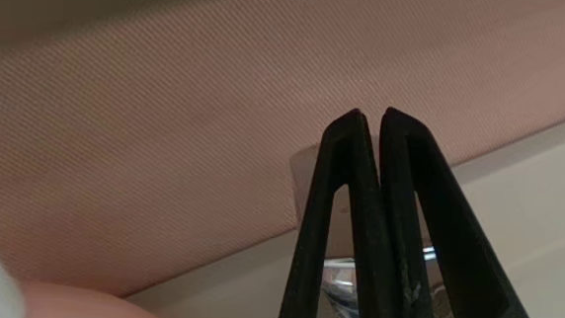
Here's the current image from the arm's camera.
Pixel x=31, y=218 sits 247 mm from the camera.
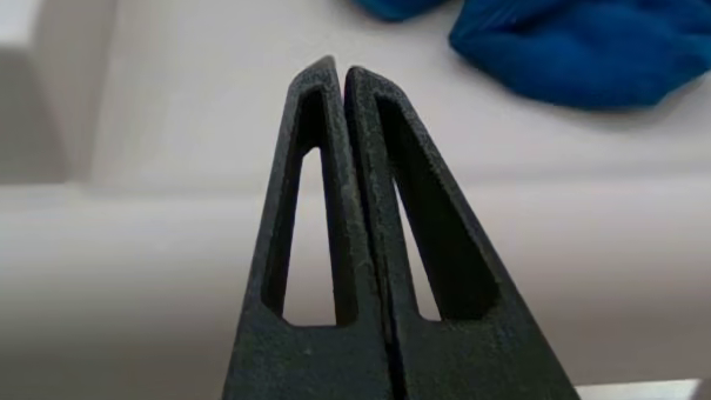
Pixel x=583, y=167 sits 238 mm from the camera.
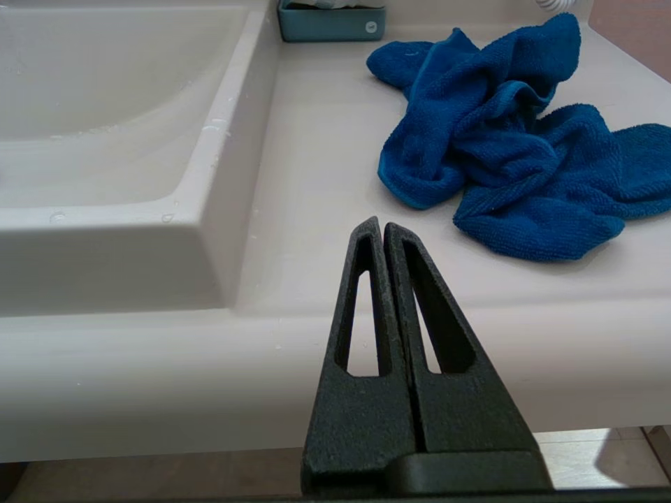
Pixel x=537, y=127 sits 298 mm from the camera.
